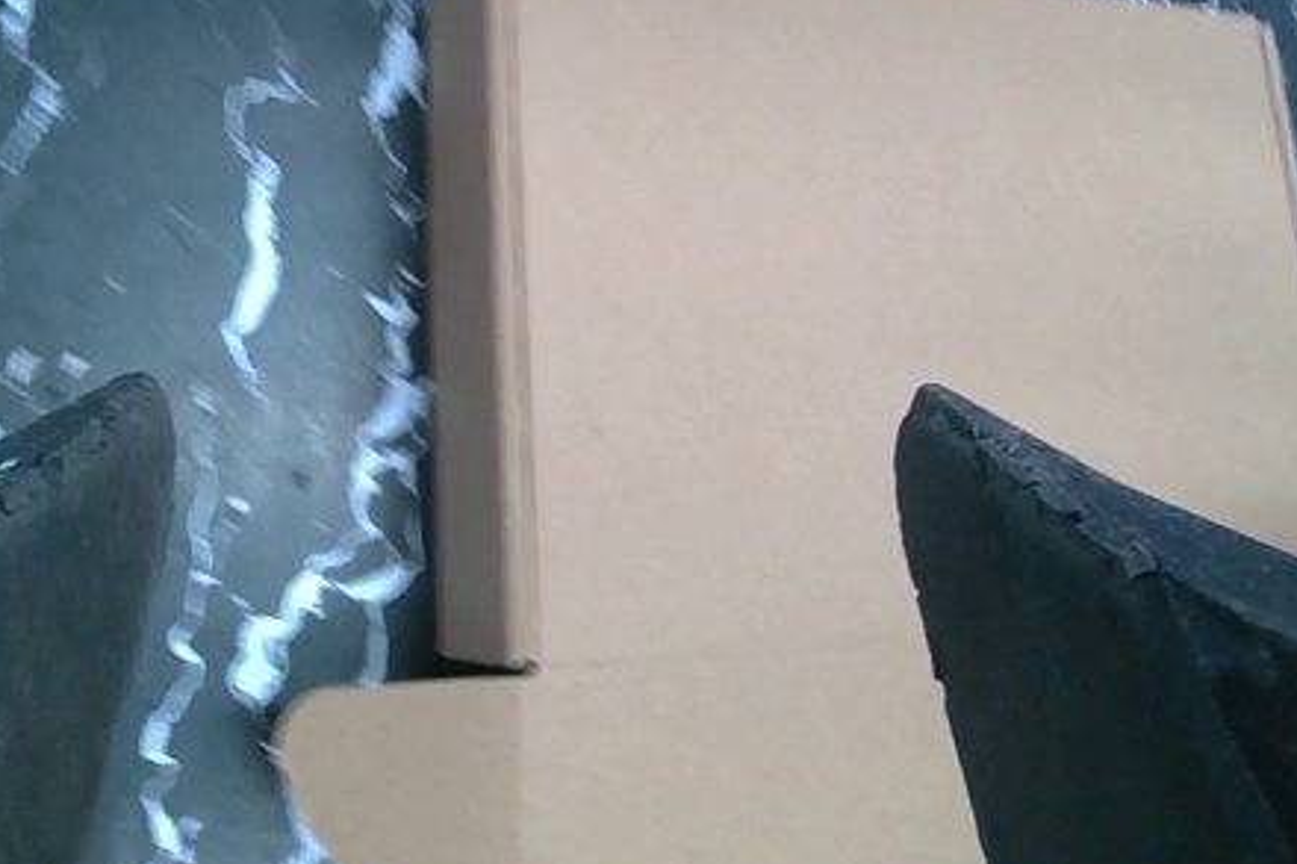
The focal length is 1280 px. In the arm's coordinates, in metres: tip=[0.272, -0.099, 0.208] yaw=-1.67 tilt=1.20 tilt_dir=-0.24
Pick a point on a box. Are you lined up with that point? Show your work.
Box: at (820, 181)
Spot straight below the gripper: (281, 540)
Offset right in the picture: about 0.122 m
Offset up in the picture: about 0.089 m
Picture right, in the arm's axes = (cos(yaw), sin(yaw)) = (cos(-1.67), sin(-1.67)) = (-0.099, -0.995)
Picture up, in the arm's axes = (-sin(yaw), cos(yaw)) = (0.995, -0.099)
Move = offset right * picture right + offset up * picture up = 0.122 * (-0.099, -0.995) + 0.089 * (0.995, -0.099) = (0.076, -0.130) m
Target = tip + move = (0.272, -0.099) + (0.076, -0.130) = (0.348, -0.229) m
Distance to move = sqrt(0.076^2 + (-0.130)^2) = 0.151 m
Lined up (within 0.02 m)? 0.151 >= 0.02, so no
